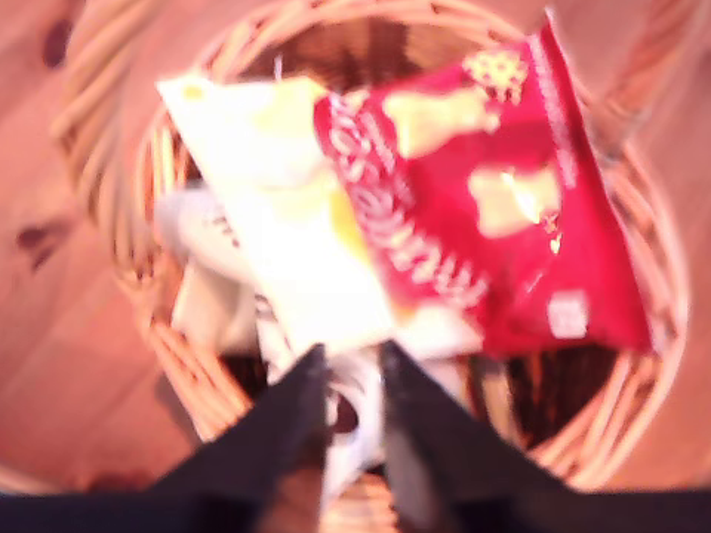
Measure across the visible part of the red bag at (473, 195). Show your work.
Physical size ≈ 10.1 cm
Edge pixels: (432, 73), (526, 351)
Apparent size = √((526 − 432)² + (351 − 73)²) = 293 px
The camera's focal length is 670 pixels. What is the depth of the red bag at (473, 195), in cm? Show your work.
Depth = focal length × physical size ÷ apparent size = 670 × 10.1 ÷ 293 = 23.1 cm
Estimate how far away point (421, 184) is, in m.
0.228
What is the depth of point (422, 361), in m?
0.212
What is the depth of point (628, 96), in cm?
21.3
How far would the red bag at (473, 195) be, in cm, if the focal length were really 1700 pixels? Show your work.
Depth = focal length × physical size ÷ apparent size = 1700 × 10.1 ÷ 293 = 58.6 cm
